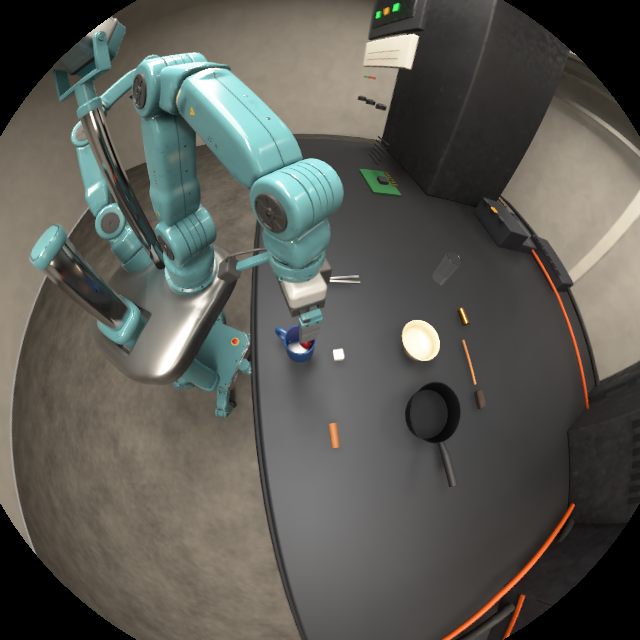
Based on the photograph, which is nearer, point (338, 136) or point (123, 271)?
point (123, 271)

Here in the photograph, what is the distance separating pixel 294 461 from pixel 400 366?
0.37 meters

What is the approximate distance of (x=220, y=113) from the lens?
0.395 ft

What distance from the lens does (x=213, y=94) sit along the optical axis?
0.364 ft

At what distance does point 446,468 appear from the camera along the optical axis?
39.0cm

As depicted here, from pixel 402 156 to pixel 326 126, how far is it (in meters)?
3.83

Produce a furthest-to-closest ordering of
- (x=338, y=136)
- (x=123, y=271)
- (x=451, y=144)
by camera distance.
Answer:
(x=338, y=136)
(x=451, y=144)
(x=123, y=271)

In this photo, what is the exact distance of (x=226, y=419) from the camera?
1208mm

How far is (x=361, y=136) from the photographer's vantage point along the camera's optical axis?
12.253 feet

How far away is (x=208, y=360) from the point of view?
1.11 metres

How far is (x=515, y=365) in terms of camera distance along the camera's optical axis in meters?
0.60

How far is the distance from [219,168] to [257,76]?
229.1 cm

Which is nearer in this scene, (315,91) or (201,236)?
(201,236)

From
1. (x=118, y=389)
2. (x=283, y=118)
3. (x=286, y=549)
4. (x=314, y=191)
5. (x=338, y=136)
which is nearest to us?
(x=314, y=191)

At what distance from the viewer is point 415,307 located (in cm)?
66.8

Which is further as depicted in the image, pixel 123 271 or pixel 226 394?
pixel 226 394

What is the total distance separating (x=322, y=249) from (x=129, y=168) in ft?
21.22

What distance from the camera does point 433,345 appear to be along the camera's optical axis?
57.9 centimetres

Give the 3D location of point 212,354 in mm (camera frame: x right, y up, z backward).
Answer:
(-597, -192, -1127)

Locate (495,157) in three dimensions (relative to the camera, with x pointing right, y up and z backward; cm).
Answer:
(99.3, 91.9, -73.0)

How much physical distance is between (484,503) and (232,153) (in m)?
0.95

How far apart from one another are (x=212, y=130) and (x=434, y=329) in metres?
0.65

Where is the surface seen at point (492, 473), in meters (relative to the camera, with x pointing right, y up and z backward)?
(0.538, -0.479, -0.424)
